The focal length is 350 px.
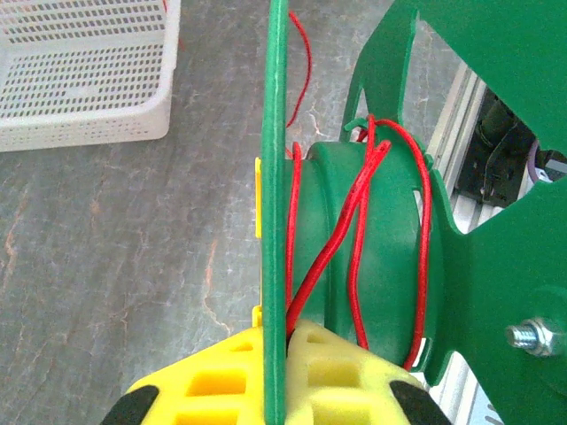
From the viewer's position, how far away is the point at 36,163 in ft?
1.57

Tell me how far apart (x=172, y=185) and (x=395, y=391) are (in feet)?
1.41

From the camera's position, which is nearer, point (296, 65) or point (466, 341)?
point (466, 341)

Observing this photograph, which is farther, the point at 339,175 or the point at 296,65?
the point at 296,65

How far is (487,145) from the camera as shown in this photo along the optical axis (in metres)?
0.44

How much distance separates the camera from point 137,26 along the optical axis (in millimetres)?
558

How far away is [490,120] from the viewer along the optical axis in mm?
409

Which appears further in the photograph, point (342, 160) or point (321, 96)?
point (321, 96)

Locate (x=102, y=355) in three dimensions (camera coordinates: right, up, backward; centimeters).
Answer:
(-19.5, -15.6, -38.0)

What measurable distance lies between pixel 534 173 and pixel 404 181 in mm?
381

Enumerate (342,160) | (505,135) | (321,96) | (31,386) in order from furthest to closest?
(321,96), (505,135), (31,386), (342,160)

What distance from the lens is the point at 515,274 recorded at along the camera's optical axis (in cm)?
8.8

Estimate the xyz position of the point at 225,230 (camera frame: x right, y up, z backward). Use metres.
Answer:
(-0.066, -0.021, -0.427)

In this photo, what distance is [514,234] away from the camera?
89mm

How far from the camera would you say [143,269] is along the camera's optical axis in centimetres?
41.4

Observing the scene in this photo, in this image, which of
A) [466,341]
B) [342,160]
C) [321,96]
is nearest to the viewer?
[466,341]

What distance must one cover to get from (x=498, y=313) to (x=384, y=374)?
47 millimetres

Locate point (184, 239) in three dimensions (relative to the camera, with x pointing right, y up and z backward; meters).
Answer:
(-0.115, -0.032, -0.426)

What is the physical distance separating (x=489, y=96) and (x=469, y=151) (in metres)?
0.08

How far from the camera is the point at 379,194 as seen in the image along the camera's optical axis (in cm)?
12.3

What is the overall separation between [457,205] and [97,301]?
0.44 meters

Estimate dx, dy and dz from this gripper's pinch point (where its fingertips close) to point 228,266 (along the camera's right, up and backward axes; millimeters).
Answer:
(-61, -28, -316)

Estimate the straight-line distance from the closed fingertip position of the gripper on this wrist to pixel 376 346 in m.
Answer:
0.04

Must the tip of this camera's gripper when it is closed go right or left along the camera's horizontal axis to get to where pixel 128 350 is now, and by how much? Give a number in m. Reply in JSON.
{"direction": "left", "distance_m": 0.168}

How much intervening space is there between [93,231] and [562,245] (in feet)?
1.53

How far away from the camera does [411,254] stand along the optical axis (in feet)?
0.39

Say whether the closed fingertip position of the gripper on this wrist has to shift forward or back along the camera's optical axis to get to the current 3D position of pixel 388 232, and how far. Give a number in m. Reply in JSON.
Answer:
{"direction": "forward", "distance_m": 0.025}
